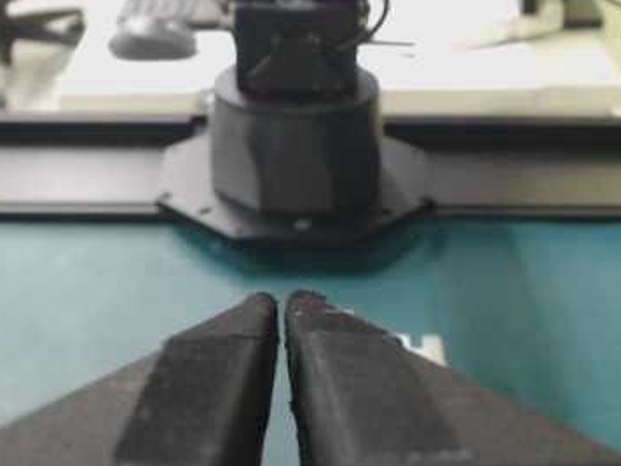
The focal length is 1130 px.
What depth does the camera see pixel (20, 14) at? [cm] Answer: About 331.9 cm.
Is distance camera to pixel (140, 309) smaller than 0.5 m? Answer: No.
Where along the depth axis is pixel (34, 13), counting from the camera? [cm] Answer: About 332.6 cm.
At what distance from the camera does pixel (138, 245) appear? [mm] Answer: About 703 mm.
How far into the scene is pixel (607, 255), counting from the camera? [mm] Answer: About 693 mm.
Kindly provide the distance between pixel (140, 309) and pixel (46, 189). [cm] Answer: About 18.0 cm.
